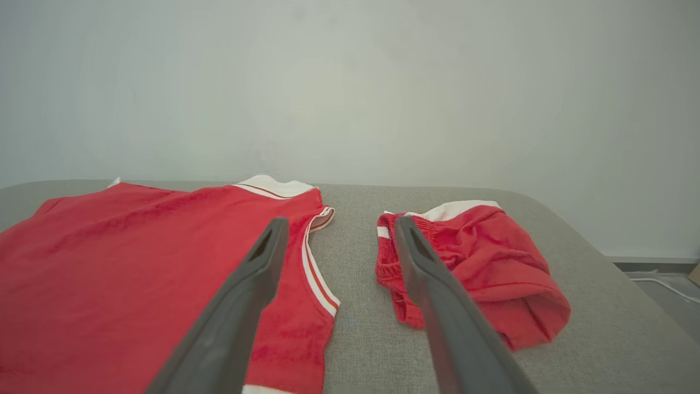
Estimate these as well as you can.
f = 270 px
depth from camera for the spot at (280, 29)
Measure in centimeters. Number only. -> 51.8
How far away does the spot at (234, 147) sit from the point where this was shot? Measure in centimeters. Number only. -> 62.7
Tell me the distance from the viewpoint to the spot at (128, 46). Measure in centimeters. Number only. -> 53.6
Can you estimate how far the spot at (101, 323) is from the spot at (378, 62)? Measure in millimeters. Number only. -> 562
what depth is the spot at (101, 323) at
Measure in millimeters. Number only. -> 218
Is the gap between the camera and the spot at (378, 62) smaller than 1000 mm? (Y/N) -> Y
